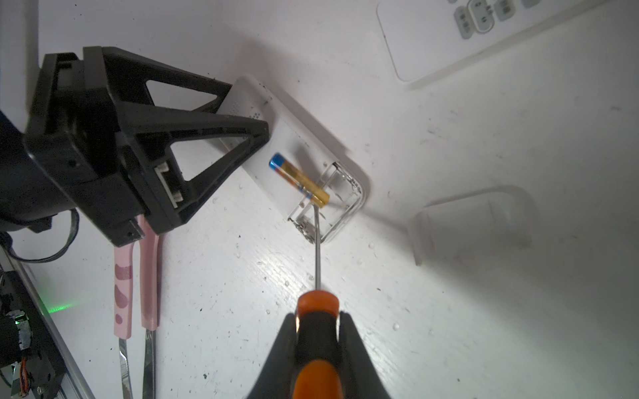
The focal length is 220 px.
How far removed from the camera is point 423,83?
0.14 meters

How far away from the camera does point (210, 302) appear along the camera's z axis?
201 mm

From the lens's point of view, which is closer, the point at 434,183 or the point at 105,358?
the point at 434,183

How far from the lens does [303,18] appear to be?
16.8 cm

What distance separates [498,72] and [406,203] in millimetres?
83

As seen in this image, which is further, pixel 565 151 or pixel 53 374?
pixel 53 374

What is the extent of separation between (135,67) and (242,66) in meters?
0.07

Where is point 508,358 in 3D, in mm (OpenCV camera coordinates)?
(102, 82, 121)

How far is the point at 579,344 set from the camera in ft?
0.36

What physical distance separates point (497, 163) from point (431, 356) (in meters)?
0.11

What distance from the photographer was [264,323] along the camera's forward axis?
0.590 ft

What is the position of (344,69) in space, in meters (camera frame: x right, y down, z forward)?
(0.018, -0.082, 0.155)

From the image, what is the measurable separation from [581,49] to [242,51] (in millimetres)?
216

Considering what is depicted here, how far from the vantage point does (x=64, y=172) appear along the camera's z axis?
92mm

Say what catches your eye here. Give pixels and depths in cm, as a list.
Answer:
- remote [287, 138]: 15.4 cm
- tilted battery [299, 181]: 14.2 cm
- screwdriver [317, 302]: 8.8 cm

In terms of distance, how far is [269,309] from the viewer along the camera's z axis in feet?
0.58

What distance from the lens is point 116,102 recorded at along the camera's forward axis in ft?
0.34

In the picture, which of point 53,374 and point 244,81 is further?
point 53,374
